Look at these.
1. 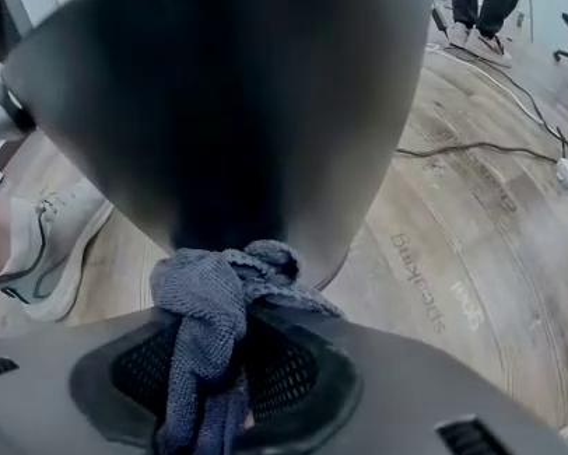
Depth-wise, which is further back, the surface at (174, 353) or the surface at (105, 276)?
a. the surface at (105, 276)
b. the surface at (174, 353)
a.
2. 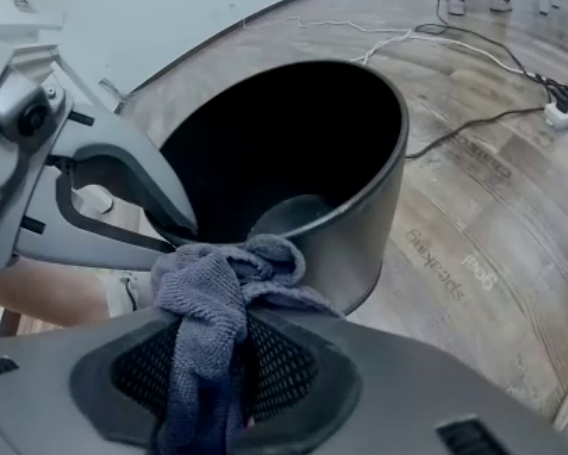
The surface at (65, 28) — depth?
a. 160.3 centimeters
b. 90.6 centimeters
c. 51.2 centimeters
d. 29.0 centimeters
b.
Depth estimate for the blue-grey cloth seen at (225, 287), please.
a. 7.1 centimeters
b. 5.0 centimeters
a.
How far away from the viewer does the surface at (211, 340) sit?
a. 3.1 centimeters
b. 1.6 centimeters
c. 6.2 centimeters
c.
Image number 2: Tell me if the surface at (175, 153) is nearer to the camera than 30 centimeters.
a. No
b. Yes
b.
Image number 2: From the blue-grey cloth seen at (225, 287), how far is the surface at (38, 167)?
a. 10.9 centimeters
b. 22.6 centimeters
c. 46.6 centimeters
a.
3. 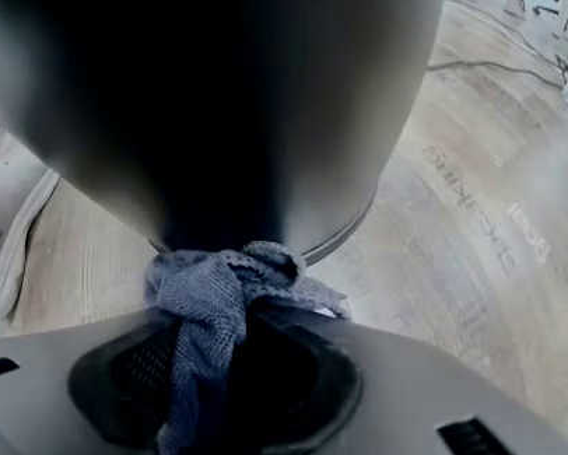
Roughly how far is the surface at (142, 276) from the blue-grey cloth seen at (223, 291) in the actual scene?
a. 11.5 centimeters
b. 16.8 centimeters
a.
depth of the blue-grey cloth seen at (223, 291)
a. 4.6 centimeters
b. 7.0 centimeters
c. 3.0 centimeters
b.
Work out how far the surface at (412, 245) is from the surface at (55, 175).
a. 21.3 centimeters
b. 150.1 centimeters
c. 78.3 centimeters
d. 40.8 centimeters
d.
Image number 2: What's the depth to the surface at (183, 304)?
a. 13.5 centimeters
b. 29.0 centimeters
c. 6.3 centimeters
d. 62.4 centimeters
c.
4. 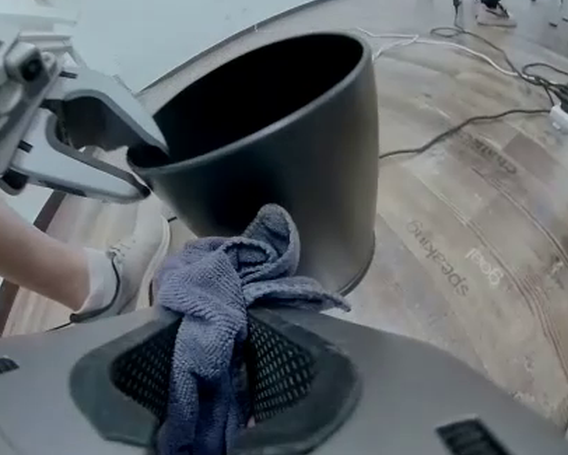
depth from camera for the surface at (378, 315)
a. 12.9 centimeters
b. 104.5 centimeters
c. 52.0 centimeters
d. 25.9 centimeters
d.
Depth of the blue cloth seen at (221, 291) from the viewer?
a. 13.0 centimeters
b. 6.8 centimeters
b.
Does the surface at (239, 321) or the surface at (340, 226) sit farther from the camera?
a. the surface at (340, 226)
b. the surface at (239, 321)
a.
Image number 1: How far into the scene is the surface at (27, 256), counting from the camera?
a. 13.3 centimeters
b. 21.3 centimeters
a.
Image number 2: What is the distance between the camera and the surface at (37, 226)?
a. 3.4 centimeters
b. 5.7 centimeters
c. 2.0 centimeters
b.
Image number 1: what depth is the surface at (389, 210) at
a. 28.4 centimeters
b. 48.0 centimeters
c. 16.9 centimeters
a.
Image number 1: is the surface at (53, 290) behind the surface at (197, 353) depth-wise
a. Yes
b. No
a.
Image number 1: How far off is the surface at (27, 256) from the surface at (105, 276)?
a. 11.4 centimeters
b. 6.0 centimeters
a.
